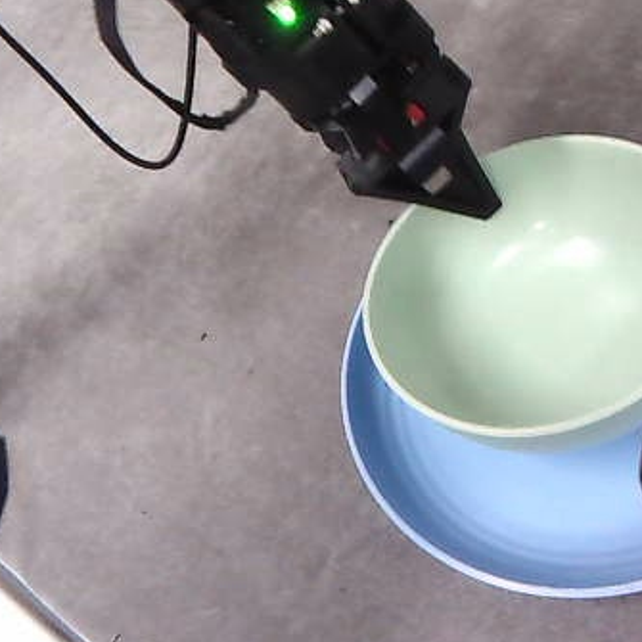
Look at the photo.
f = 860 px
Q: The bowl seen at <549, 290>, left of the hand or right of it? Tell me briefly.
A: My answer: right.
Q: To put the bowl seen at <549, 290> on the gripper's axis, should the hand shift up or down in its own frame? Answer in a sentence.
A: Move the gripper down.
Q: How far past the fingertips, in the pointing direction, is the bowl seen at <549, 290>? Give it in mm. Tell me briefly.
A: Roughly 236 millimetres.
